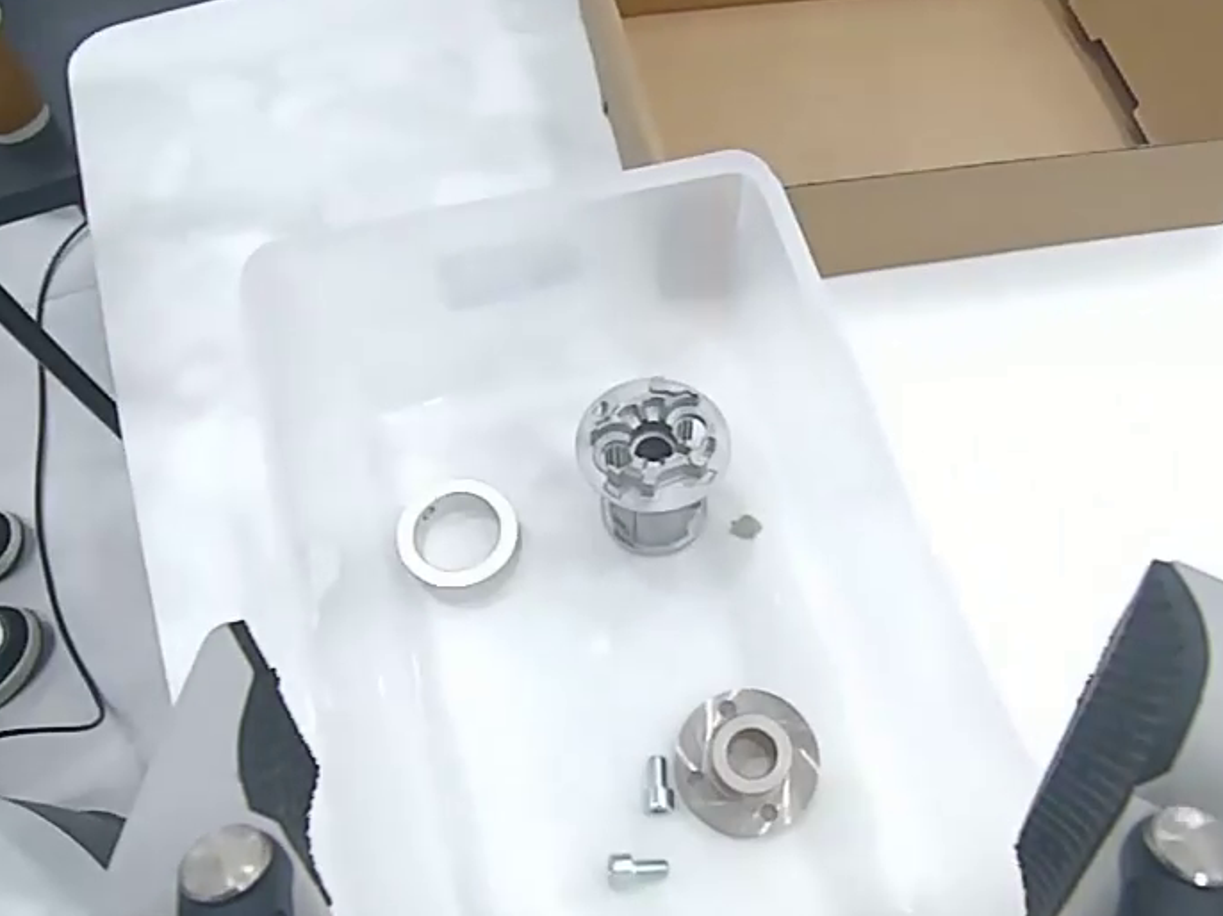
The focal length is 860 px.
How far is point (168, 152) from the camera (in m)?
0.450
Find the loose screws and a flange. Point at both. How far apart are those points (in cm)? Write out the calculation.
Loose screws: at (642, 870), depth ≈ 30.7 cm
Flange: at (755, 767), depth ≈ 32.5 cm
Gap in the image plane ≈ 5.2 cm
Depth gap = 32.5 − 30.7 = 1.8 cm
Total distance = √(gap in the image plane² + depth gap²) = √(5.2² + 1.8²) = 5.5 cm
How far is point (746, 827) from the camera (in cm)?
31.6
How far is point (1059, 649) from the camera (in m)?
0.352
